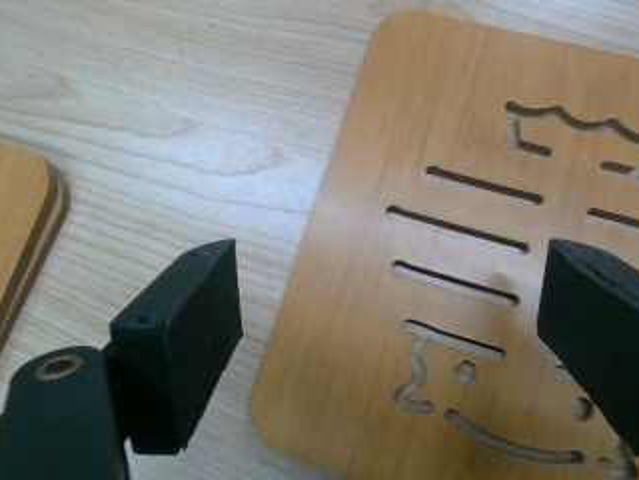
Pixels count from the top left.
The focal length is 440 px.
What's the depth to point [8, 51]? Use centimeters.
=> 16.4
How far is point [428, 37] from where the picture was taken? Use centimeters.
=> 13.9
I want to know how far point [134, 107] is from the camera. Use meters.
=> 0.151
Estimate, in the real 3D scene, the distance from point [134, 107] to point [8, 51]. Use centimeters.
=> 5.6
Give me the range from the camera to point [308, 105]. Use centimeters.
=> 14.1
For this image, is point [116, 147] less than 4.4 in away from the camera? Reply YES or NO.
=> NO
